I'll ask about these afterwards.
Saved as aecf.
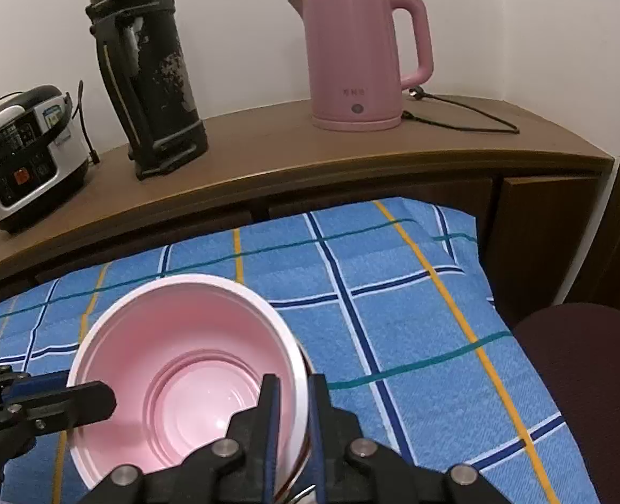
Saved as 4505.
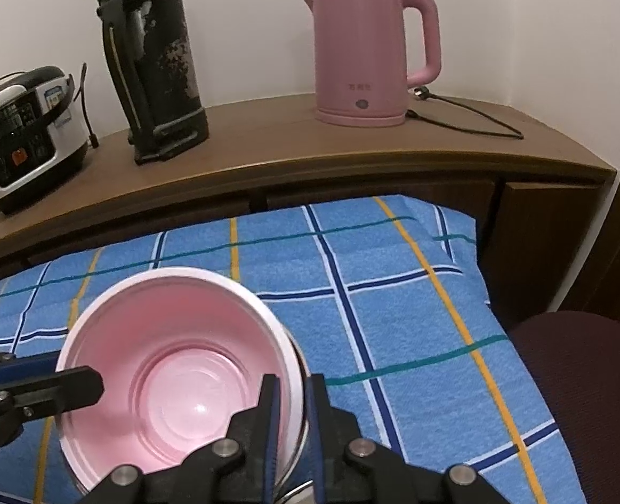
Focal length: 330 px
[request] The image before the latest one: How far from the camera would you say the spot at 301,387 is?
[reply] about 4 in
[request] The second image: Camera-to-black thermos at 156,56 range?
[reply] about 13 in
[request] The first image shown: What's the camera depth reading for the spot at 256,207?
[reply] about 15 in
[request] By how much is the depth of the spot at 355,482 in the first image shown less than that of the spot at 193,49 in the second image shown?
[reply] 20 in
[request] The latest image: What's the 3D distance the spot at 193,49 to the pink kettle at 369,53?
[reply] about 16 in
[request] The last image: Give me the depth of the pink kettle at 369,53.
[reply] about 15 in
